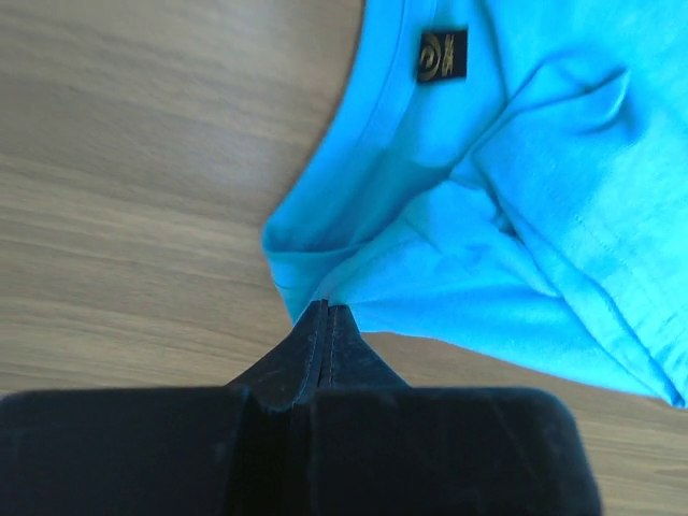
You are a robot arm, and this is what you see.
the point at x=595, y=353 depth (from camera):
18.8 centimeters.
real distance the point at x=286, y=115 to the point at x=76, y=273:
11.6 centimeters.
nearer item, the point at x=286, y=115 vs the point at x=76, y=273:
The point at x=286, y=115.
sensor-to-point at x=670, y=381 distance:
19.3 centimeters.
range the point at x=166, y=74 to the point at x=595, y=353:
20.8 centimeters.
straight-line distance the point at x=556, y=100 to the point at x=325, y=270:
10.7 centimeters.
